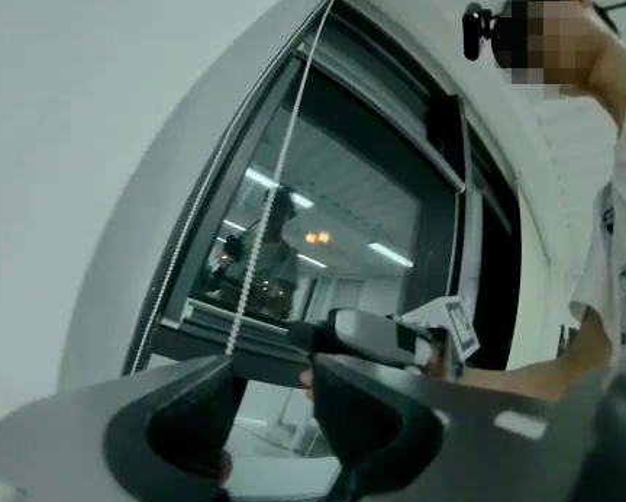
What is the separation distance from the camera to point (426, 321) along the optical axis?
19.5 cm

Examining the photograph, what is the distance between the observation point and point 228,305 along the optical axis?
39.3cm

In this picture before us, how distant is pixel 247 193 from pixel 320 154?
248mm

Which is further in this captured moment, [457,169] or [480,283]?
[480,283]

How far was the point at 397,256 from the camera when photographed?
69.9cm

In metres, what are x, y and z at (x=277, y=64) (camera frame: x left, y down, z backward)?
(0.071, -0.459, -0.438)

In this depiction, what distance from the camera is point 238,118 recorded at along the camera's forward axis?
1.249 feet

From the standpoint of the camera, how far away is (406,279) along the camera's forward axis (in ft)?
2.277

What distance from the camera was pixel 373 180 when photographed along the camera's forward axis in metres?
0.652

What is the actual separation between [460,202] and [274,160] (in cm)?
76.0

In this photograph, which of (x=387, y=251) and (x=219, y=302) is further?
(x=387, y=251)

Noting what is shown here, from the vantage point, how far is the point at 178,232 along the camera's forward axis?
319 mm

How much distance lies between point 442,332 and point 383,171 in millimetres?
580

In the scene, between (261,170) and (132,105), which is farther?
(261,170)

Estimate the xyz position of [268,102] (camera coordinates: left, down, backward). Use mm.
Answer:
(92, -343, -440)

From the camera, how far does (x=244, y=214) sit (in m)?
0.423

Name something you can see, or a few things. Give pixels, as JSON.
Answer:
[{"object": "white bead chain", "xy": [254, 254]}]

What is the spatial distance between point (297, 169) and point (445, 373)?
492 mm
